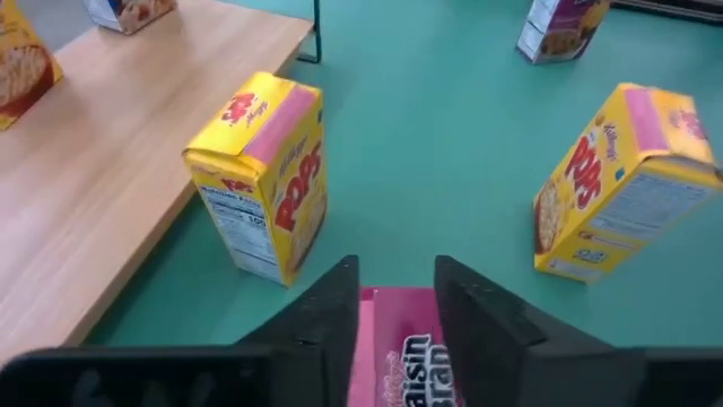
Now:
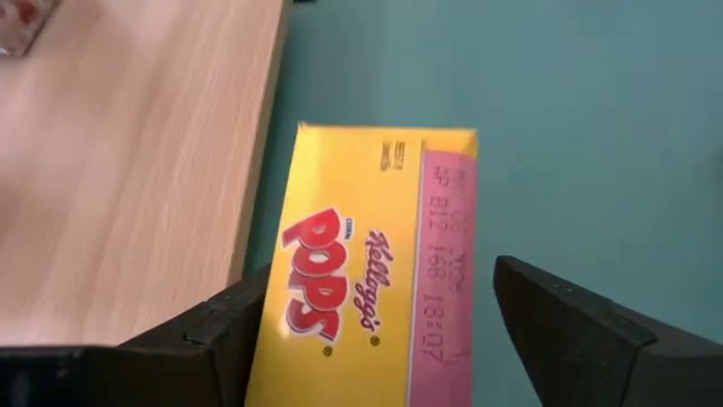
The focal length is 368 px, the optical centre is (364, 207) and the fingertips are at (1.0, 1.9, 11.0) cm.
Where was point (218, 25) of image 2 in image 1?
[249, 52]
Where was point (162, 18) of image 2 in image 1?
[216, 41]
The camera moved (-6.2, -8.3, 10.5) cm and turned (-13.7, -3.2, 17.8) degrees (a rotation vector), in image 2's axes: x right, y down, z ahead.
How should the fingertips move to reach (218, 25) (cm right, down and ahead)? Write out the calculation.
In image 1: (249, 52)
Lens distortion: small
Without the rotation = (249, 52) rotated by (13.7, 3.2, -17.8) degrees = (197, -12)
Disparity in y = -12 − 25 = -37 px
Pixels from centre = -12 − 207 = -219 px
Depth = (focal length × move down − pixels from centre × move ahead) ÷ disparity = (368 × (-8.3) − (-219) × 10.5) ÷ (-37) = (-3054.4 − (-2299.5)) ÷ (-37) = -754.9 ÷ (-37) = 20.4 cm
Right of the camera ≈ -8.2 cm
Down from the camera ≈ -10.1 cm
Offset = (right, down, depth) − fingertips = (-8.2, -10.1, 20.4) − (1.0, 1.9, 11.0) = (-9.2, -12.0, 9.4) cm
If I closed now, would that point be between the fingertips? no
